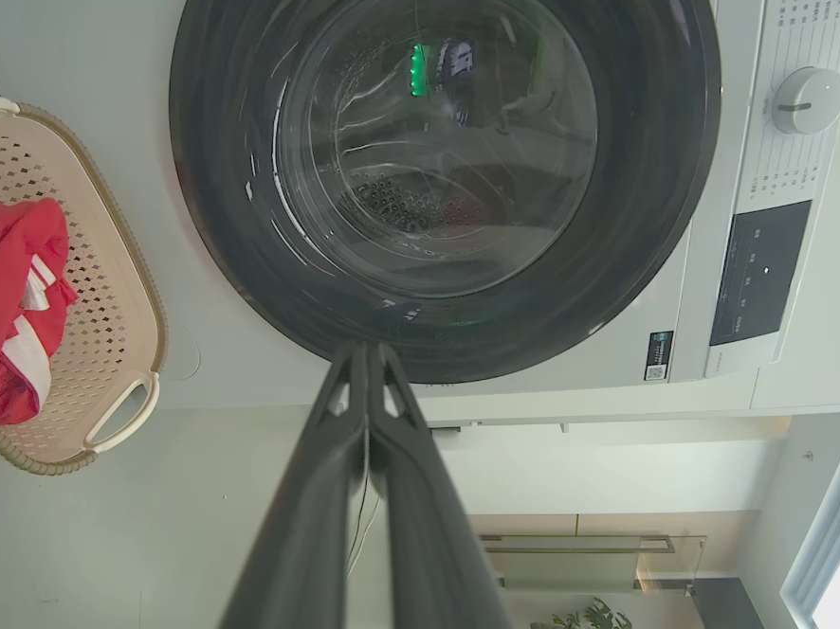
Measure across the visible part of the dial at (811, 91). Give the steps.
Actual size ≈ 5.0 cm
Endpoints: (802, 134), (817, 68)
Size in pixels = √((817 − 802)² + (134 − 68)²) = 68 px
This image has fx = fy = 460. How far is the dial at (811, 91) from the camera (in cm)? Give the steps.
Depth = focal length × actual size / size in pixels = 460 × 5.0 / 68 = 33.8 cm
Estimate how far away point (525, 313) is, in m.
0.47
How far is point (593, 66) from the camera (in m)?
0.40
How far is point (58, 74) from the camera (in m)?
0.45
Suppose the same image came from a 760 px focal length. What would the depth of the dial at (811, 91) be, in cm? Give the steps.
Depth = focal length × actual size / size in pixels = 760 × 5.0 / 68 = 55.9 cm
